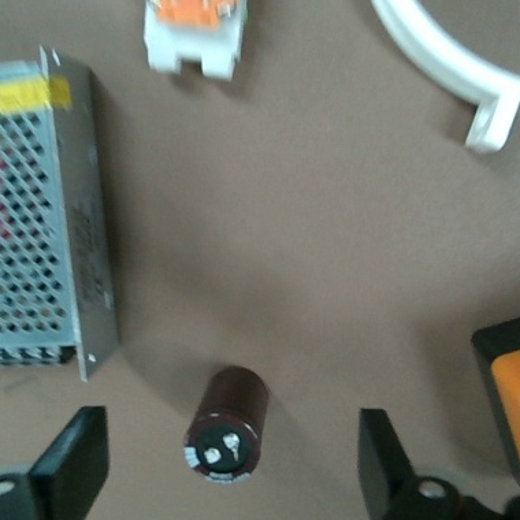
Prompt: sideways move needed to align with the capacitor (m)? Tell me briefly.
Response: The lateral offset of the capacitor from the gripper fingertips is 0.004m left.

Prompt: How far does the TCP still need to travel forward to reach the level of the capacitor (m)? Tell me briefly.
Response: Measured along the approach axis, the fingertips are short of the capacitor by 0.031m.

